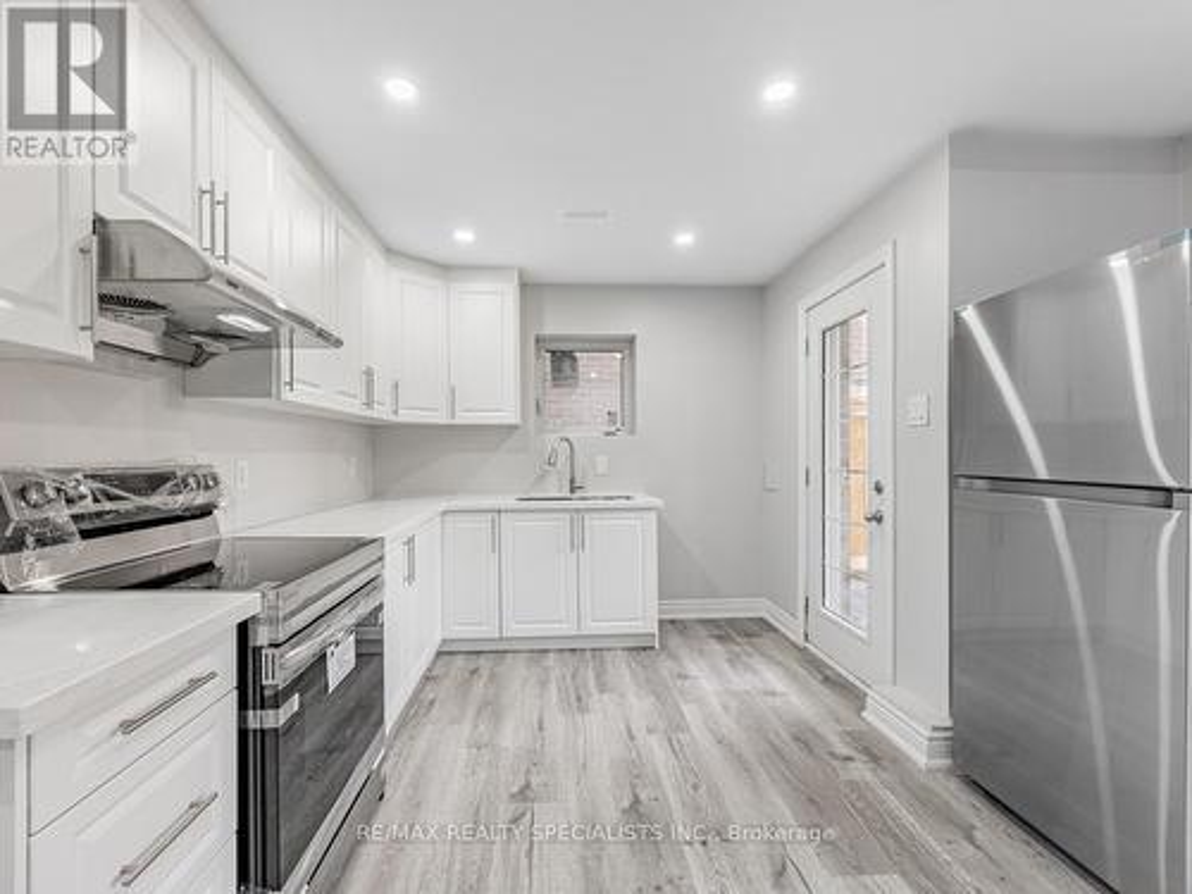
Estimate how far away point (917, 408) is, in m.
2.461
